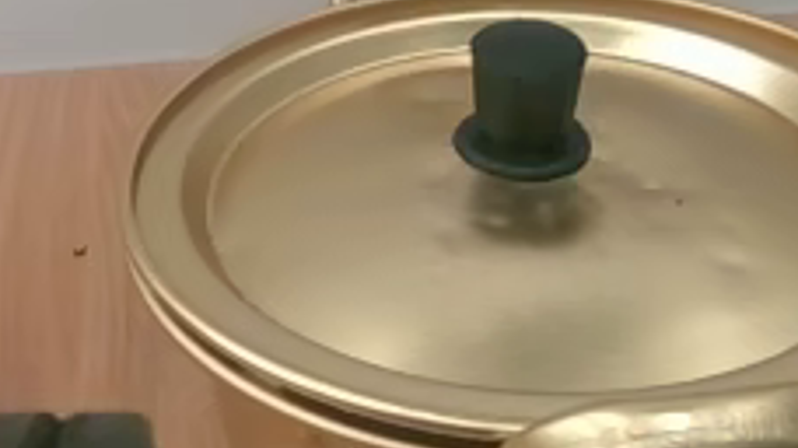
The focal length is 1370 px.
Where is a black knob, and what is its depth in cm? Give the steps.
Pixel: (519, 99)
Opposite edges: (521, 22), (521, 183)
Apparent span = 183 - 22 = 161 px
Real span: about 3.2 cm
Distance from the camera = focal length * real span / apparent span = 1370 * 3.2 / 161 = 27.2 cm
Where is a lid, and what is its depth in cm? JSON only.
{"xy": [558, 187], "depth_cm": 26.9}
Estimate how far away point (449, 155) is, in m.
0.28
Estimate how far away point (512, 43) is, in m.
0.27
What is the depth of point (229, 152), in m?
0.31
